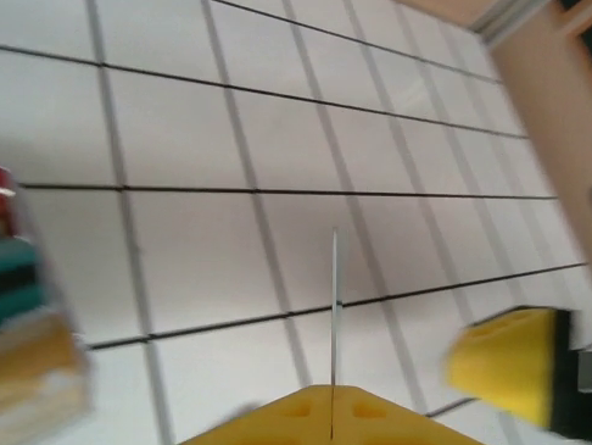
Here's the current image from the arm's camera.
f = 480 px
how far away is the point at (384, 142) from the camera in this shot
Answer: 49.8 cm or so.
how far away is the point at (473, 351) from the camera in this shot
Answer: 21.8 cm or so.
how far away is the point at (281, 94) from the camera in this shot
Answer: 44.5 cm or so.
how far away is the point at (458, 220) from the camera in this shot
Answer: 51.2 cm or so.
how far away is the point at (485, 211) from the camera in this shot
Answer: 54.9 cm or so.
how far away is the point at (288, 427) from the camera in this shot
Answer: 7.4 cm or so.
